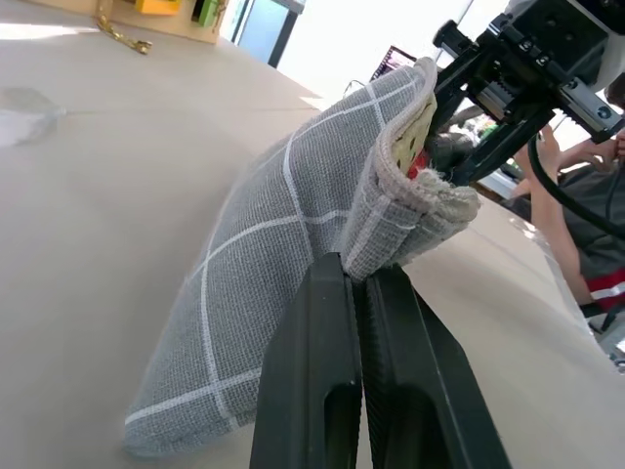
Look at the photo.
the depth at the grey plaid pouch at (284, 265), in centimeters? It's 10.8 cm away.
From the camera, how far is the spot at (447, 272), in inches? 11.5 in or so.
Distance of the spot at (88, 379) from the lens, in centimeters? The camera is 10.2 cm from the spot at (88, 379).
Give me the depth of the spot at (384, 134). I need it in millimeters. Estimated at 73 mm.
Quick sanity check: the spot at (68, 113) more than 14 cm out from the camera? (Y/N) Y
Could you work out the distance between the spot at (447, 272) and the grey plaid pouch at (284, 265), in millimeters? Around 215 mm.
